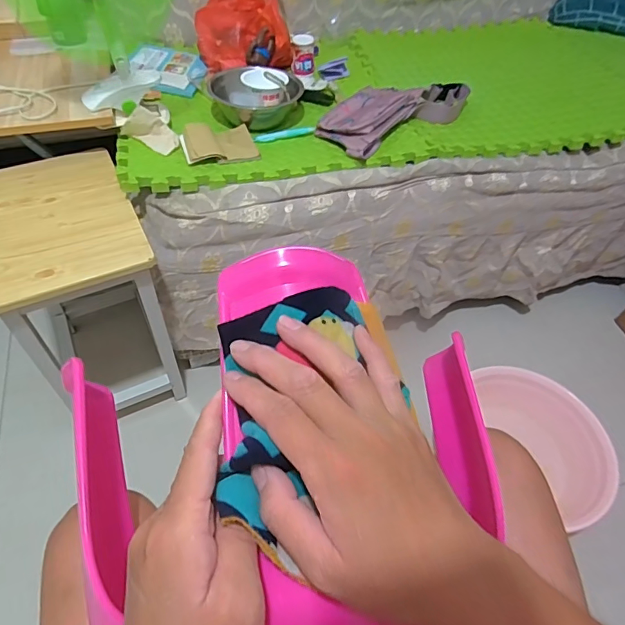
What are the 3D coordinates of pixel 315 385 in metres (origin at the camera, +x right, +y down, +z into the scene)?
(0.001, 0.035, 0.223)

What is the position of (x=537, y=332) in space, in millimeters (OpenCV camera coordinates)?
(607, 53, 1263)

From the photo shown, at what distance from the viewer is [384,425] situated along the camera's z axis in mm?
222

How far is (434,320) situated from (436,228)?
326mm

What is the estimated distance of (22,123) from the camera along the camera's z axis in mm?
759

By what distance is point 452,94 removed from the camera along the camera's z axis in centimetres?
101.9

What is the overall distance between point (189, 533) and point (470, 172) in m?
0.860

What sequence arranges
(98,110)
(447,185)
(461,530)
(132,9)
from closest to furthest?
(461,530) → (98,110) → (447,185) → (132,9)

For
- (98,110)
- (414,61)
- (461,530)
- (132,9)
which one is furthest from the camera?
(414,61)

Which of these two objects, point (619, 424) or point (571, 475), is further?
point (619, 424)

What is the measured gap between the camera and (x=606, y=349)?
1.230m

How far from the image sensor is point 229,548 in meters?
0.200

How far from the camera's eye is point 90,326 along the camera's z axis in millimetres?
1122

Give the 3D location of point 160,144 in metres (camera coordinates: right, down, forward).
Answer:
(-0.283, -0.312, 0.827)

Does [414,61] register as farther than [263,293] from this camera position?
Yes

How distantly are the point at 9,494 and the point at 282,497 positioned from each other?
0.925 m

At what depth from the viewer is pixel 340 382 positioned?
23.0cm

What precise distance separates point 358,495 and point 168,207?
65.8cm

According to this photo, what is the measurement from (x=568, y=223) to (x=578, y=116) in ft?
0.776

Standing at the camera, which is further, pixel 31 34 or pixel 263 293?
pixel 31 34

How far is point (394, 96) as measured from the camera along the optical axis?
929mm

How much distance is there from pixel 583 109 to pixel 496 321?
54.0 centimetres

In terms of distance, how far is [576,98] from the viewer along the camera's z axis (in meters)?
1.122
